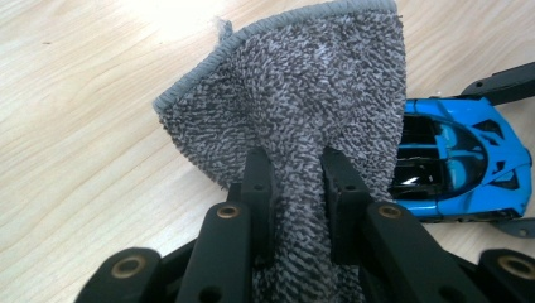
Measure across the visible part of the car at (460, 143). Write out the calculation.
True size ≈ 6.5 cm
Edges: (459, 97), (462, 220)
Apparent size = sqrt((462 - 459)^2 + (220 - 97)^2) = 123 px
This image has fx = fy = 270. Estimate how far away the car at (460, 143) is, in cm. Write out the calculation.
Depth = focal length * true size / apparent size = 270 * 6.5 / 123 = 14.3 cm
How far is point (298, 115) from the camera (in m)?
0.09
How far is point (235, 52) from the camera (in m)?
0.09
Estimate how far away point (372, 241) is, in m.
0.06
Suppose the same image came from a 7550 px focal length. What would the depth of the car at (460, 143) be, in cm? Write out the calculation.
Depth = focal length * true size / apparent size = 7550 * 6.5 / 123 = 399.0 cm
